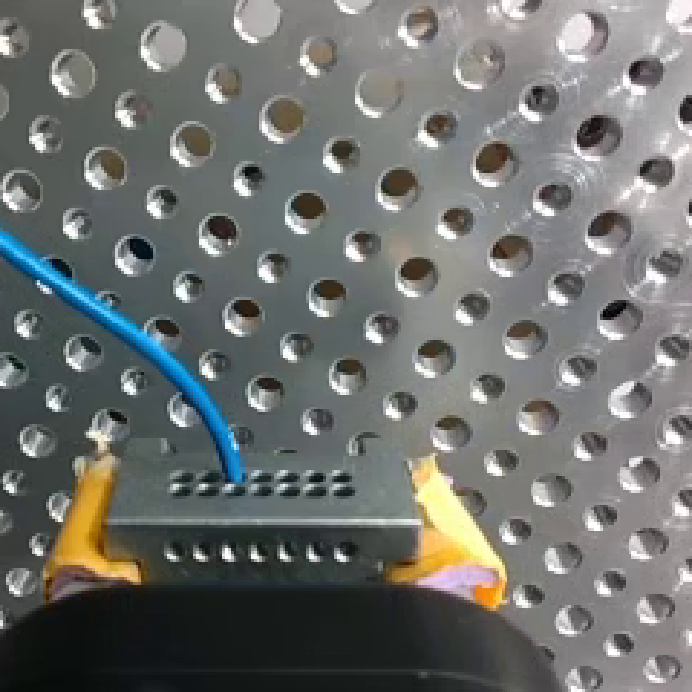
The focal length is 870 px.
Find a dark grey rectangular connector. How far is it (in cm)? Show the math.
Location: (318, 523)
Endpoints: (111, 511), (416, 511)
Size in the image = 416 - 111 = 305 px
True size ≈ 4.1 cm
Depth = focal length · true size / size in the image = 870 · 4.1 / 305 = 11.7 cm
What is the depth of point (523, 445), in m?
0.21
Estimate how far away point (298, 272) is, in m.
0.19
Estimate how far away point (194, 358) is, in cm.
20.5
